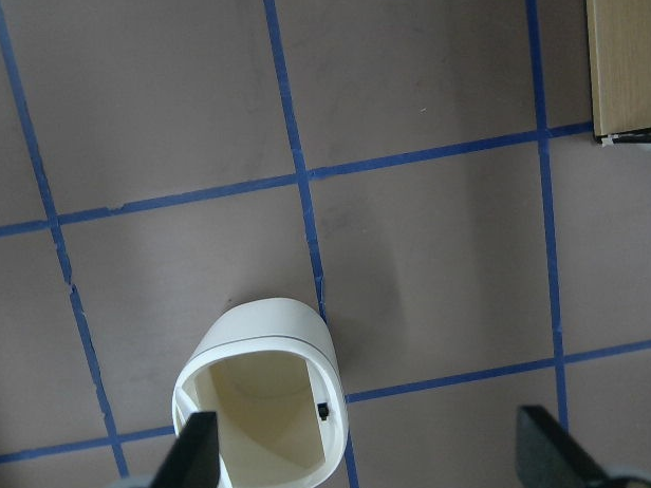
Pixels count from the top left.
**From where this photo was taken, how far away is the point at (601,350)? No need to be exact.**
517 millimetres.

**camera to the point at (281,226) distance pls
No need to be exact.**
480 millimetres.

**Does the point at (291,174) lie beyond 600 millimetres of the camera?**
No.

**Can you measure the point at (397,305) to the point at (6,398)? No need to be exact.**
416 millimetres.

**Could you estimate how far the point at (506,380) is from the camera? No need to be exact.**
521 millimetres.

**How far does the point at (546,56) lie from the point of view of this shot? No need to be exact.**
453 millimetres.

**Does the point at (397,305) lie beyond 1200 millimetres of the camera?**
No.

